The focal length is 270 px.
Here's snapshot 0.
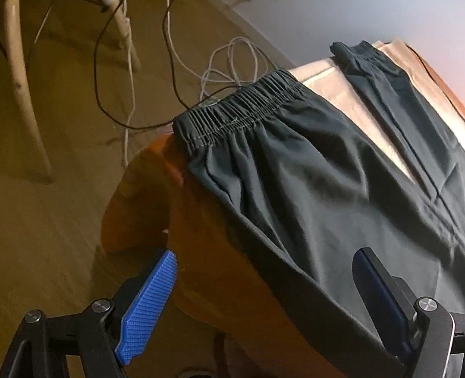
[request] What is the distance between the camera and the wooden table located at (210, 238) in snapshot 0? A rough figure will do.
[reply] I'd estimate 13 centimetres.
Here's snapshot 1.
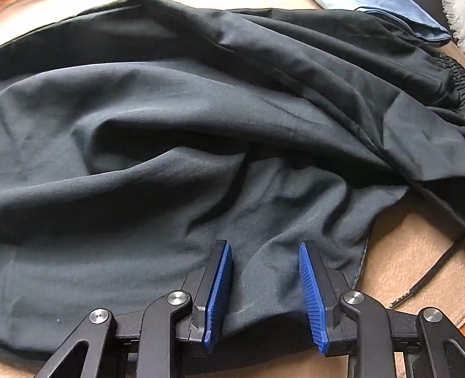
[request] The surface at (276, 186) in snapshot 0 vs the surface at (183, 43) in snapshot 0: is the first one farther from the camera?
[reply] no
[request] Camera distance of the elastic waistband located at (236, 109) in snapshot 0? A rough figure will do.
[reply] The depth is 15 centimetres.
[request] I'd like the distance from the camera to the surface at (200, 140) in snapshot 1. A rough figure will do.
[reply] Looks like 12 centimetres.
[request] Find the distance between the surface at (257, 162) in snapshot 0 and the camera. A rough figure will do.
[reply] 14 centimetres from the camera.
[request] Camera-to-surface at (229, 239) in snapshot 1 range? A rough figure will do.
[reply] It's roughly 11 centimetres from the lens.
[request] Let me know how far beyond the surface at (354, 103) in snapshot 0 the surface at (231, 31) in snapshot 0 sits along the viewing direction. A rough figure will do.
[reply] That's about 50 centimetres.
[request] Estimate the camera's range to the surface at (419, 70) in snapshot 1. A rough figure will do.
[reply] The camera is 15 centimetres from the surface at (419, 70) in snapshot 1.
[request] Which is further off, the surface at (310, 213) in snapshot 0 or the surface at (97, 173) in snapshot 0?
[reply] The surface at (97, 173) in snapshot 0.
